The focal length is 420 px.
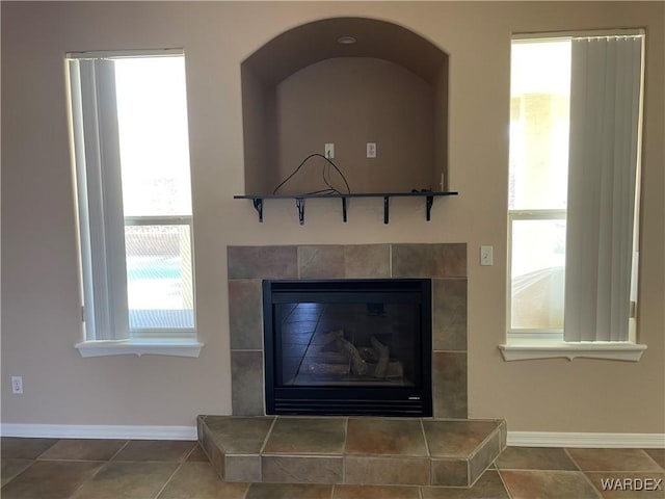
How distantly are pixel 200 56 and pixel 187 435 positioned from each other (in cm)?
220

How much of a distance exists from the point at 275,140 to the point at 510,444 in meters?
2.33

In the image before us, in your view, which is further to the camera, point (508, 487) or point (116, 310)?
point (116, 310)

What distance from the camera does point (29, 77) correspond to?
96.6 inches

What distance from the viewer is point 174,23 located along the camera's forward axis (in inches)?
93.3

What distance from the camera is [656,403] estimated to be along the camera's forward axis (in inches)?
93.3

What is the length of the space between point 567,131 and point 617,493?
1.84 meters

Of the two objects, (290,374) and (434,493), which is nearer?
(434,493)

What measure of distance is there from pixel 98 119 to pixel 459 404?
264 cm

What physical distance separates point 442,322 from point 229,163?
1520 millimetres

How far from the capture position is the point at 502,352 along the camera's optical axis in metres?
2.38

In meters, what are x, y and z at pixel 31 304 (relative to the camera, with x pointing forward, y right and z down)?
(2.56, -1.82, 0.33)

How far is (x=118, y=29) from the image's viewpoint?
2.39m

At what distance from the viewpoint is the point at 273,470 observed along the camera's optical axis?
7.00ft

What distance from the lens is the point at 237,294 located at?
248cm

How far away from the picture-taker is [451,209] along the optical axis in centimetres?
237

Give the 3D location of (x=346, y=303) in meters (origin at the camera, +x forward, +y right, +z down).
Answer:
(2.47, 0.08, 0.31)

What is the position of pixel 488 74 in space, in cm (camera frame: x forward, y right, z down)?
(229, 85, -95)

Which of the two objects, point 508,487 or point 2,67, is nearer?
point 508,487

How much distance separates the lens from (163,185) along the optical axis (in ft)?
8.31

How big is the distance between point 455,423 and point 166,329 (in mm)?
1790
